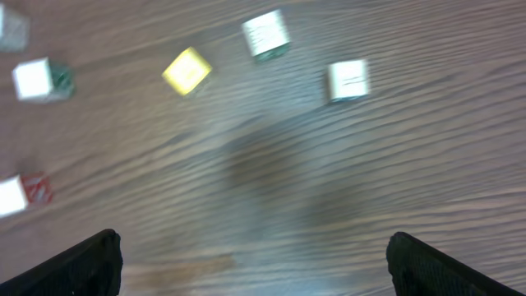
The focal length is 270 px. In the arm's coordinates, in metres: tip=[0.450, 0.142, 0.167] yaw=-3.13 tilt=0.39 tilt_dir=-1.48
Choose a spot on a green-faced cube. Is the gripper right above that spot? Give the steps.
Green-faced cube: pixel (43, 77)
Spot straight below the gripper: (267, 174)
Error right in the image ≈ -0.209 m
Error up in the image ≈ 0.092 m
Image right, in the arm's axes = (cos(yaw), sin(yaw)) = (cos(-3.13), sin(-3.13)) = (-1.000, -0.012)
Image up, in the arm's axes = (-sin(yaw), cos(yaw)) = (0.012, -1.000)
Move = error right * image right + error up * image up = -0.209 * (-1.000, -0.012) + 0.092 * (0.012, -1.000) = (0.210, -0.089) m
Goal = tip + move = (0.450, 0.142) + (0.210, -0.089) = (0.660, 0.053) m
Distance to move = sqrt(0.210^2 + (-0.089)^2) = 0.228 m
Lined up (within 0.02 m)? 0.228 >= 0.02, so no
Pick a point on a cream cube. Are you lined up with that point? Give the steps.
Cream cube: pixel (348, 72)
Spot straight below the gripper: (267, 174)
Error right in the image ≈ 0.069 m
Error up in the image ≈ 0.093 m
Image right, in the arm's axes = (cos(yaw), sin(yaw)) = (cos(-3.13), sin(-3.13)) = (-1.000, -0.012)
Image up, in the arm's axes = (-sin(yaw), cos(yaw)) = (0.012, -1.000)
Move = error right * image right + error up * image up = 0.069 * (-1.000, -0.012) + 0.093 * (0.012, -1.000) = (-0.068, -0.094) m
Goal = tip + move = (0.450, 0.142) + (-0.068, -0.094) = (0.382, 0.048) m
Distance to move = sqrt((-0.068)^2 + (-0.094)^2) = 0.116 m
Lined up (within 0.02 m)? 0.116 >= 0.02, so no
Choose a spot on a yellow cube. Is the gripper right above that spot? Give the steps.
Yellow cube: pixel (189, 69)
Spot straight below the gripper: (267, 174)
Error right in the image ≈ -0.069 m
Error up in the image ≈ 0.097 m
Image right, in the arm's axes = (cos(yaw), sin(yaw)) = (cos(-3.13), sin(-3.13)) = (-1.000, -0.012)
Image up, in the arm's axes = (-sin(yaw), cos(yaw)) = (0.012, -1.000)
Move = error right * image right + error up * image up = -0.069 * (-1.000, -0.012) + 0.097 * (0.012, -1.000) = (0.070, -0.096) m
Goal = tip + move = (0.450, 0.142) + (0.070, -0.096) = (0.520, 0.046) m
Distance to move = sqrt(0.070^2 + (-0.096)^2) = 0.119 m
Lined up (within 0.02 m)? 0.119 >= 0.02, so no
